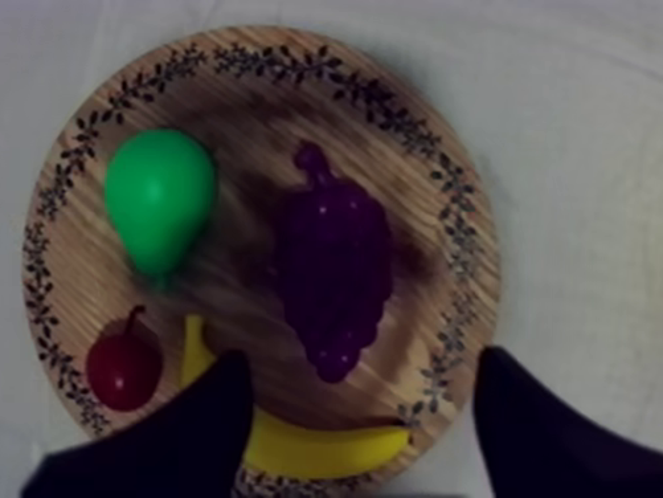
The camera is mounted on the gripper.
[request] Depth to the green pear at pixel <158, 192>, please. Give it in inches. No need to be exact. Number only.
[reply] 10
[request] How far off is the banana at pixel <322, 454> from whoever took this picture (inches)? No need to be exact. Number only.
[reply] 11
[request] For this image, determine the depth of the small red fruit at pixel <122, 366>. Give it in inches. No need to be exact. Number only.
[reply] 11
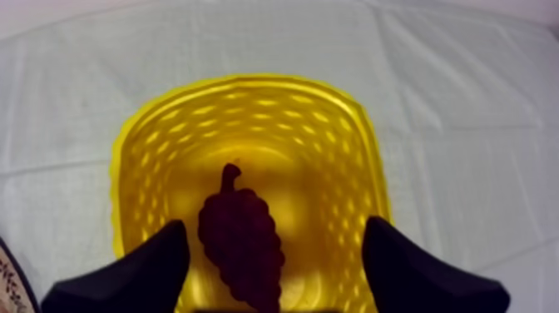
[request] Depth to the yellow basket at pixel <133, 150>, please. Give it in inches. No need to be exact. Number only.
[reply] 8
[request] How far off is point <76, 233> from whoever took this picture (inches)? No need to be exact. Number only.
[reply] 10
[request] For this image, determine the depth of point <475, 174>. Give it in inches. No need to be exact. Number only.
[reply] 13
